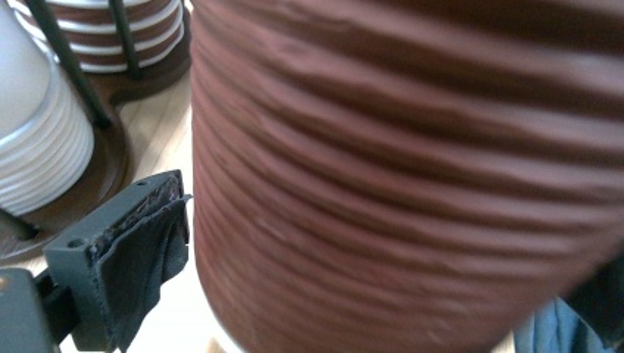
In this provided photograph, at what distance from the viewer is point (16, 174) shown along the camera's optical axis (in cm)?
12.5

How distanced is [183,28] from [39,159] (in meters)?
0.124

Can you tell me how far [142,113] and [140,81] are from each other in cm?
1.9

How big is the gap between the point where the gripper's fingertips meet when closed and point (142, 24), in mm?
143

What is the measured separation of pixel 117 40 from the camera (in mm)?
168

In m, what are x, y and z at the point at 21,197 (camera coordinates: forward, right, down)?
(0.135, -0.124, 0.009)

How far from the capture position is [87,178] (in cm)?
16.0

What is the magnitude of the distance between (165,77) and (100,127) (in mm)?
52

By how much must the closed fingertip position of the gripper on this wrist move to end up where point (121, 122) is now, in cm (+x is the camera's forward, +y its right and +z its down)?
(6.7, -11.7, -3.2)

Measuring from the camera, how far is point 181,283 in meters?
0.159

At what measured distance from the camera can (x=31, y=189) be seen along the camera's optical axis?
0.136 metres

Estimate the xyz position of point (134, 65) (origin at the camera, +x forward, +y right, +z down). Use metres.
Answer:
(0.182, -0.102, -0.064)

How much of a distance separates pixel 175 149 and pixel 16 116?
81 mm

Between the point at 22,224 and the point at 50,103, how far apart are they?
53mm

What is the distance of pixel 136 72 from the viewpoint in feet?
0.613

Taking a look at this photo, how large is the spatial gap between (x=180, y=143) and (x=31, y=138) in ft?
0.250

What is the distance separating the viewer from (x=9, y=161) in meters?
0.119

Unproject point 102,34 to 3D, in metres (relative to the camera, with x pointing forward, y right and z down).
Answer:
(0.163, -0.108, -0.073)

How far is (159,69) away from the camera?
199 mm

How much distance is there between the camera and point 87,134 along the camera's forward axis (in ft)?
0.518
